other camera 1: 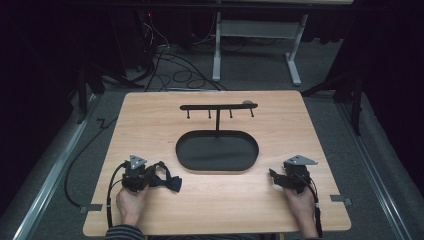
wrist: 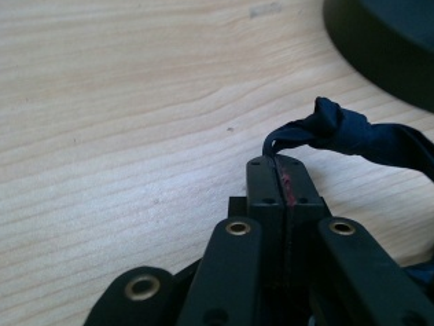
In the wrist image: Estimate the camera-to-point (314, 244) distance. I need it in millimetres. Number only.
73

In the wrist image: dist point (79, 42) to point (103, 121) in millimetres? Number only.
60

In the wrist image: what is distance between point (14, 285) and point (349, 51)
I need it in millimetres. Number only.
181

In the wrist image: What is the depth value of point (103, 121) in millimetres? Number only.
145

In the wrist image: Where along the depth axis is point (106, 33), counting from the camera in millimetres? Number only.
175

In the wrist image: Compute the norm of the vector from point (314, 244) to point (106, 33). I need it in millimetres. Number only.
164

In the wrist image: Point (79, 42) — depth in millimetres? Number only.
172

